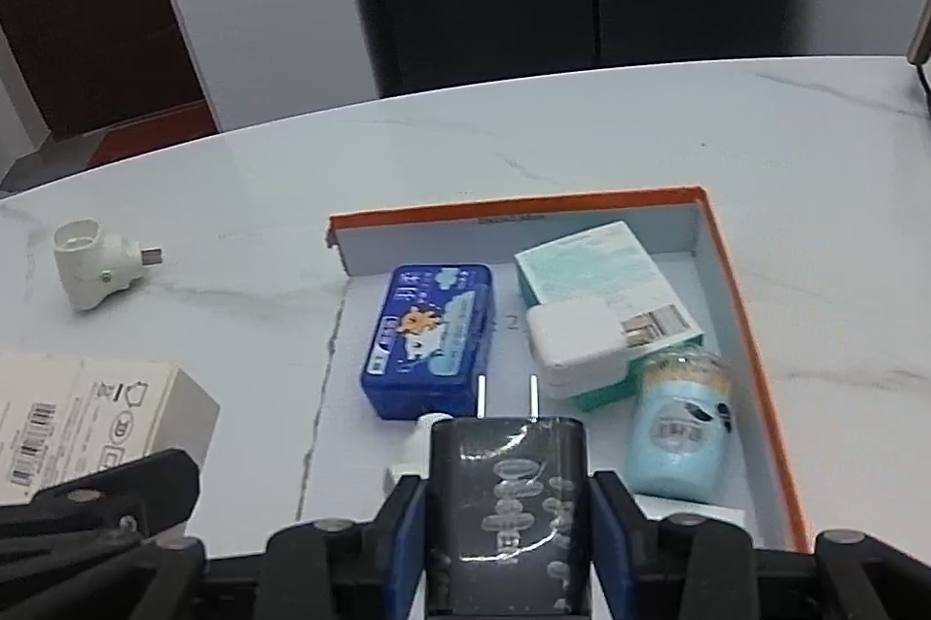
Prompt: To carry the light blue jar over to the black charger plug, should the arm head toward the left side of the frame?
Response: Yes

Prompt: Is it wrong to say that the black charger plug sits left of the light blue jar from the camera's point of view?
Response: No

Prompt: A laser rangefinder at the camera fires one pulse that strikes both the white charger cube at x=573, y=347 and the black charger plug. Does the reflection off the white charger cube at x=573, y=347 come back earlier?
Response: No

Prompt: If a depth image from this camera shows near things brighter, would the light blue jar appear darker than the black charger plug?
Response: Yes

